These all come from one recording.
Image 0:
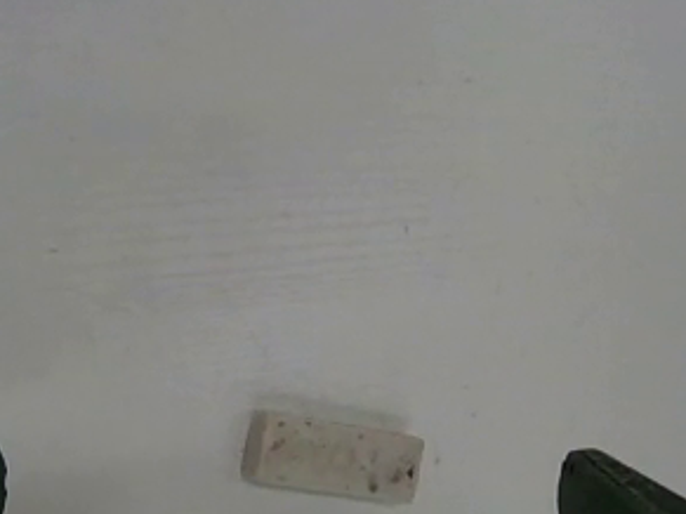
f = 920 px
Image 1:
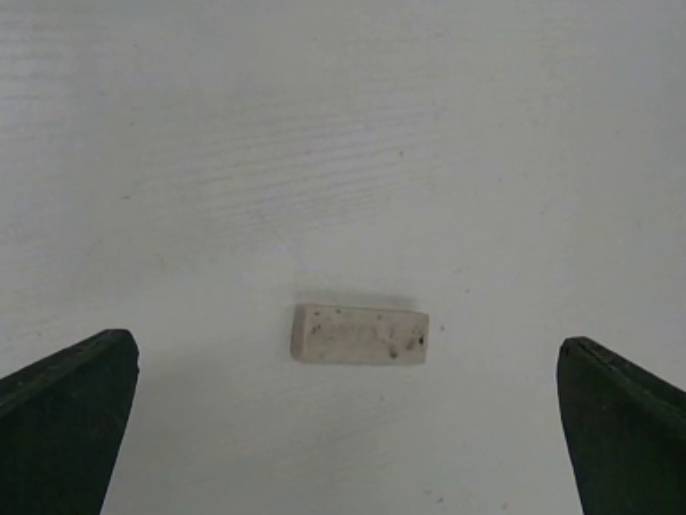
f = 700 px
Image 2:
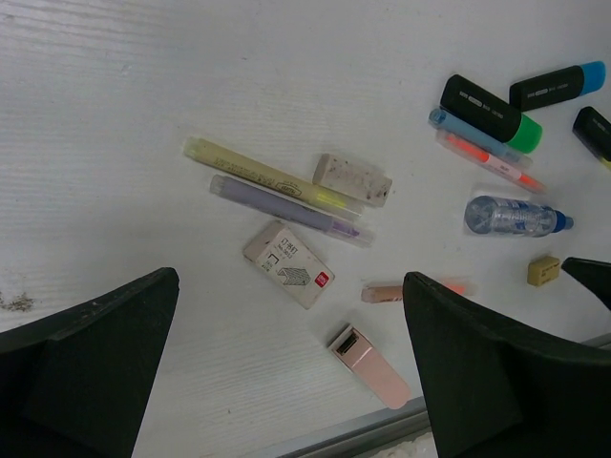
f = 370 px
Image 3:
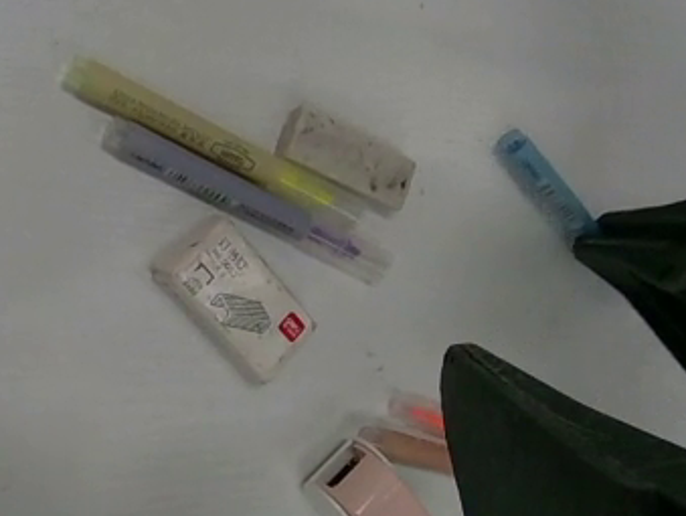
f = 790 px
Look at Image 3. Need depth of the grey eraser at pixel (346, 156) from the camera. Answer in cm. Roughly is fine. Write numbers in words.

Twenty-nine centimetres.

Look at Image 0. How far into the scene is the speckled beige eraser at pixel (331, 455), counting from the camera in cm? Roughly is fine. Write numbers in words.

Twenty-six centimetres.

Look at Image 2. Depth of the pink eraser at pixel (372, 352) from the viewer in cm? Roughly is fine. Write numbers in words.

Twenty-six centimetres.

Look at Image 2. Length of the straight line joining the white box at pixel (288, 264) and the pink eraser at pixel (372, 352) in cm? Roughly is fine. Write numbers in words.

Nine centimetres.

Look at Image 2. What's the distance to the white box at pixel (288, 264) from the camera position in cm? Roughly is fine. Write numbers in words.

Twenty-three centimetres.

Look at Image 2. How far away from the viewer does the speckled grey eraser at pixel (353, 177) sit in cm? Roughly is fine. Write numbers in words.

Twenty-four centimetres.

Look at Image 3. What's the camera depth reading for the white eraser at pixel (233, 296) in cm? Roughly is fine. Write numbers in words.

Twenty-seven centimetres.

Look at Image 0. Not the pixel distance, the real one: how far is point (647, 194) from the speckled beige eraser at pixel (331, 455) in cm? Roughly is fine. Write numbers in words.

Sixteen centimetres.

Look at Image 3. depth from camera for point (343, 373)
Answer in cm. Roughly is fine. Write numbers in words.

Thirty-one centimetres.

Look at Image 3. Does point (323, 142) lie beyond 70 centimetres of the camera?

No.

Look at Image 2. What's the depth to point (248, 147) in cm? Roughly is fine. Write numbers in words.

Twenty-one centimetres.

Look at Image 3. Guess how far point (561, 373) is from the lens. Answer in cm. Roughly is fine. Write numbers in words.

Thirty-seven centimetres.

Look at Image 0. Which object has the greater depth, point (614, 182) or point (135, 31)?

Point (614, 182).

